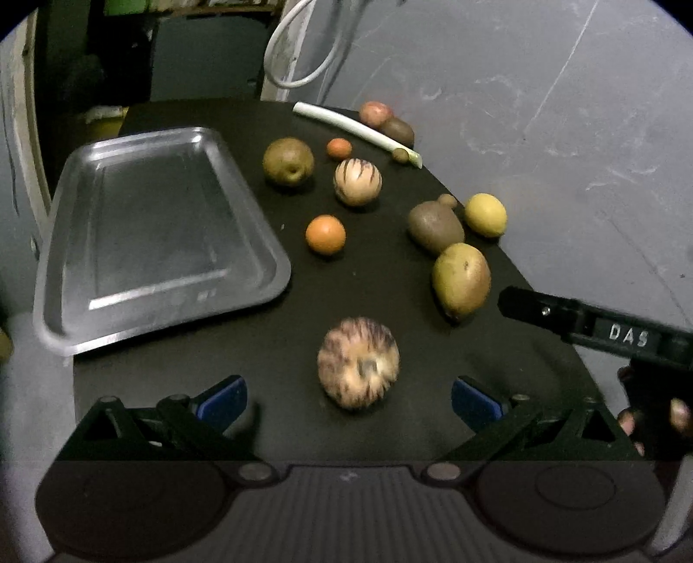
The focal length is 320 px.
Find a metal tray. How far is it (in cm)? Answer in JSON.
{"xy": [160, 233], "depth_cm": 25.0}
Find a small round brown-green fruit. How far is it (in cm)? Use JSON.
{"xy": [287, 161], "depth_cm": 30.6}
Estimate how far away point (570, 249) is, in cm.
32.7
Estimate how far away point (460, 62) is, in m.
0.391
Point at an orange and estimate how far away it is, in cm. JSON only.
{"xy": [325, 235], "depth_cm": 26.9}
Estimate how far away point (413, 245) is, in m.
0.350
